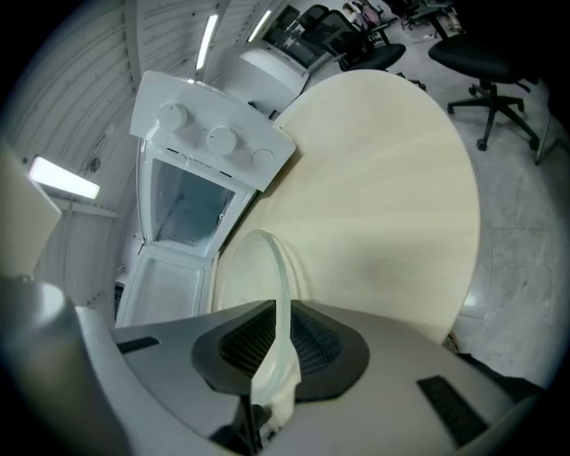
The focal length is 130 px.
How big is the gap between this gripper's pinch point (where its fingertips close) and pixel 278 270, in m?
0.044

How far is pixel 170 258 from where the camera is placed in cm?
34.6

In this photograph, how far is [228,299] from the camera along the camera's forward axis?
23.5cm

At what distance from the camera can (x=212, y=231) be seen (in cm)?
49.8

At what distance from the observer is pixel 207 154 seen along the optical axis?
0.167 metres

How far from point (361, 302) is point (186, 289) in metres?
0.445

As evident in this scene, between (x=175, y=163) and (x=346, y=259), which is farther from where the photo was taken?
(x=175, y=163)

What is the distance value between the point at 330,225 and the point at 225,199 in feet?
1.402

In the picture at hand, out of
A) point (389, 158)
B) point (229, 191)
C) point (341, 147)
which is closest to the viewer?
point (389, 158)

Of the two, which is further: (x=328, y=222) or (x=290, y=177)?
(x=290, y=177)

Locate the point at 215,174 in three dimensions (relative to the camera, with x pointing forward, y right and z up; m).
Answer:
(0.224, -0.124, 0.111)

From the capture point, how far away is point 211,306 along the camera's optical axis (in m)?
0.350

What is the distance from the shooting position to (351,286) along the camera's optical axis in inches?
3.37

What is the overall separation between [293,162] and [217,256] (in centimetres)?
39.4

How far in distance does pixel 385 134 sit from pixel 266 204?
0.668 ft

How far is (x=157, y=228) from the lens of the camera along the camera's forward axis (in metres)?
0.336

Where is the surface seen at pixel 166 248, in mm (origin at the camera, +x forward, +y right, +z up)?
(348, -366, -49)

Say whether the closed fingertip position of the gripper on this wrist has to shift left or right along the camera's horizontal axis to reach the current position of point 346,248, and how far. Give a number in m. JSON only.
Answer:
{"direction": "right", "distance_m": 0.057}

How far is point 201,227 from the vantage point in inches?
19.73

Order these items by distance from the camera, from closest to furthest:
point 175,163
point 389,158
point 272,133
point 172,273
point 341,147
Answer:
point 389,158
point 341,147
point 272,133
point 175,163
point 172,273

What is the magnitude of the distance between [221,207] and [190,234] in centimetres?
15.7

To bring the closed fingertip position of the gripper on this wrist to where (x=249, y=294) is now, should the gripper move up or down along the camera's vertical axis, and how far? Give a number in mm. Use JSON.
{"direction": "down", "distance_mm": 32}

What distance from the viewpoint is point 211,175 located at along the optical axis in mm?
224

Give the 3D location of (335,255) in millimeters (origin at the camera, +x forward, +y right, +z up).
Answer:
(105, 44, -18)

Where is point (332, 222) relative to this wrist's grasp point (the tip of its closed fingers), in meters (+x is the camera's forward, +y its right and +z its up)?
(0.010, 0.053, 0.063)

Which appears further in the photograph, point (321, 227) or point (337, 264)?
point (321, 227)

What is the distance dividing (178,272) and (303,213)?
42.0cm
